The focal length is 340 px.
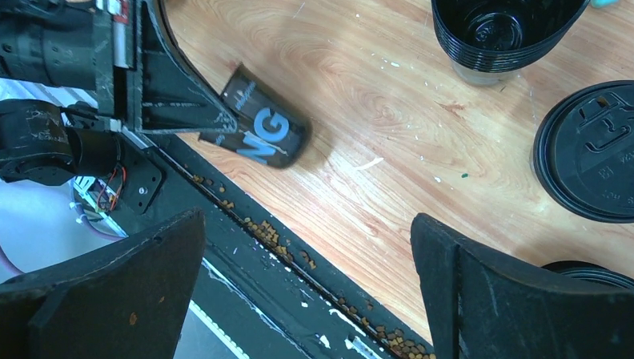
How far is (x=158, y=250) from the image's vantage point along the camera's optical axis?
0.353 feet

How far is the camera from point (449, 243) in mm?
103

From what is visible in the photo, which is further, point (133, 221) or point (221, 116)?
point (133, 221)

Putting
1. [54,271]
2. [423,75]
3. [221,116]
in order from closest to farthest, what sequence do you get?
[54,271], [221,116], [423,75]

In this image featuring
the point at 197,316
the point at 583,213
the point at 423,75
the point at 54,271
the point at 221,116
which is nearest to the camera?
the point at 54,271

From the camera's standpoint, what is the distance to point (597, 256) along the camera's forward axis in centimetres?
29.1

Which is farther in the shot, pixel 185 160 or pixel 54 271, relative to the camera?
pixel 185 160

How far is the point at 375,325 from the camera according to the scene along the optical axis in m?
0.38

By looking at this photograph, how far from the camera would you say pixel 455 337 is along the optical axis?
9.8 cm

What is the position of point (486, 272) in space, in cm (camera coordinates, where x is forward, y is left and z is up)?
(8.0, -4.0, -2.2)

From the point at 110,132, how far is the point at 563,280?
1.727 ft

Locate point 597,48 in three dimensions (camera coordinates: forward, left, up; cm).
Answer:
(29.2, -24.5, 11.4)

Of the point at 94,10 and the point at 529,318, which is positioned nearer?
the point at 529,318

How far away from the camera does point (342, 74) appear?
37.3cm

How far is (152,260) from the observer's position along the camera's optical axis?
0.10 meters

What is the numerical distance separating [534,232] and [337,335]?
222 millimetres

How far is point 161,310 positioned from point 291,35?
353 mm

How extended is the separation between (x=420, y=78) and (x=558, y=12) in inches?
5.19

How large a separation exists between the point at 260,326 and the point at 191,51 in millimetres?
353

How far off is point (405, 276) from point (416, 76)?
202mm

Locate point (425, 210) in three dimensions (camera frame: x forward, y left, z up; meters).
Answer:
(0.341, -0.108, -0.031)

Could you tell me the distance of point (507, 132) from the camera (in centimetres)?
31.6

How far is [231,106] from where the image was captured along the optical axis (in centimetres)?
32.2
